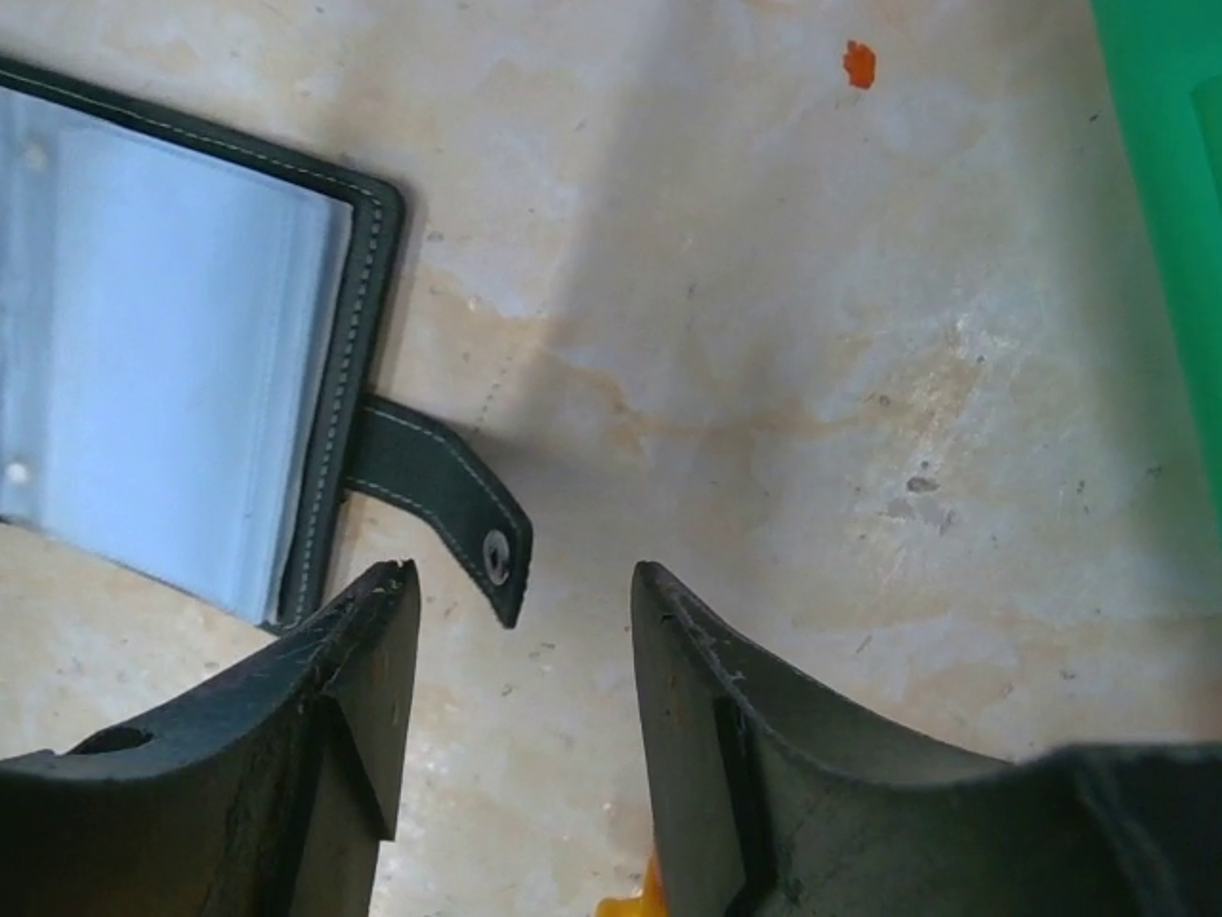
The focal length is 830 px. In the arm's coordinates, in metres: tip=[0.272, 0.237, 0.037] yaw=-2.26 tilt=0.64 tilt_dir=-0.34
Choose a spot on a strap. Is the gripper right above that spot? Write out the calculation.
Strap: at (413, 469)
Going straight down, the gripper lands at: (518, 577)
Error right in the image ≈ -0.028 m
Error up in the image ≈ 0.013 m
Image right, in the arm's axes = (cos(yaw), sin(yaw)) = (cos(-2.26), sin(-2.26)) = (-0.636, -0.772)
Image up, in the arm's axes = (-sin(yaw), cos(yaw)) = (0.772, -0.636)
Move = error right × image right + error up × image up = -0.028 × (-0.636, -0.772) + 0.013 × (0.772, -0.636) = (0.028, 0.013) m
Goal = tip + move = (0.272, 0.237) + (0.028, 0.013) = (0.300, 0.250) m
Distance to move = √(0.028² + 0.013²) = 0.031 m
Lined up (within 0.02 m)? 0.031 ≥ 0.02, so no
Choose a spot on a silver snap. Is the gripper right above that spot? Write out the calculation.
Silver snap: at (497, 553)
Going straight down, the gripper lands at: (518, 577)
Error right in the image ≈ -0.005 m
Error up in the image ≈ 0.004 m
Image right, in the arm's axes = (cos(yaw), sin(yaw)) = (cos(-2.26), sin(-2.26)) = (-0.636, -0.772)
Image up, in the arm's axes = (-sin(yaw), cos(yaw)) = (0.772, -0.636)
Move = error right × image right + error up × image up = -0.005 × (-0.636, -0.772) + 0.004 × (0.772, -0.636) = (0.006, 0.001) m
Goal = tip + move = (0.272, 0.237) + (0.006, 0.001) = (0.278, 0.238) m
Distance to move = √(0.006² + 0.001²) = 0.006 m
Lined up (within 0.02 m)? 0.006 < 0.02, so yes
